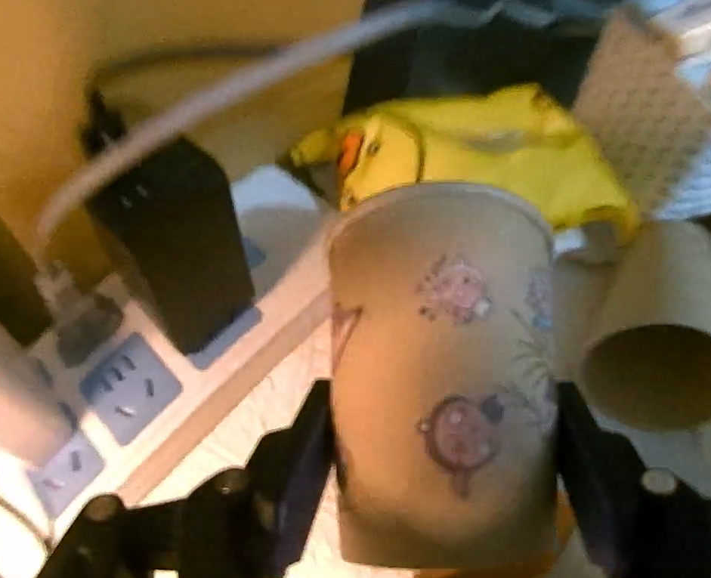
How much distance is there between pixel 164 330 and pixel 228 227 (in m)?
0.05

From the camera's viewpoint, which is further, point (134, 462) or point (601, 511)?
point (134, 462)

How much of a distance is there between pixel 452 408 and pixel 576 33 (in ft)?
0.72

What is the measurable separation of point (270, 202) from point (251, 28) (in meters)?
0.09

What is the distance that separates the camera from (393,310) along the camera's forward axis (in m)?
0.10

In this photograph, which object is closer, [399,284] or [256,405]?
[399,284]

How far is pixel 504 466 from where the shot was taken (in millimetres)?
81

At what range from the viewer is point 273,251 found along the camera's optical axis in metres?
0.19

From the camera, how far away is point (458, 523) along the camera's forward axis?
7.8 centimetres

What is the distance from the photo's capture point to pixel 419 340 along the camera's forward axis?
0.301 feet

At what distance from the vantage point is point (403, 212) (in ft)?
0.34

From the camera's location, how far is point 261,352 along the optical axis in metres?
0.18

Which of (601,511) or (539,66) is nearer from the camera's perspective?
(601,511)

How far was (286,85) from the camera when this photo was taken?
164 millimetres

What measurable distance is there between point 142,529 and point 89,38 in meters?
0.12

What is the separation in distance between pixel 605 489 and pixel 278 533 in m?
0.06

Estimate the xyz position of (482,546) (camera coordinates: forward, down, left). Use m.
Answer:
(0.076, 0.049, -0.022)

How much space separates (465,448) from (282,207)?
0.15m

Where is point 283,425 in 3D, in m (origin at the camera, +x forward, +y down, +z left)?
(0.179, 0.054, 0.030)

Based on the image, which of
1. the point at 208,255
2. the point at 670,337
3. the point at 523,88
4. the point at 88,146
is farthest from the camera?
the point at 523,88

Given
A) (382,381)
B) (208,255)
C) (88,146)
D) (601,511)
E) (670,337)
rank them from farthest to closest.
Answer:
(670,337)
(208,255)
(88,146)
(382,381)
(601,511)

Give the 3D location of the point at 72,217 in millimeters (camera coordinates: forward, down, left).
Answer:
(138, -23, 100)

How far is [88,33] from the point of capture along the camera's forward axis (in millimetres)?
97
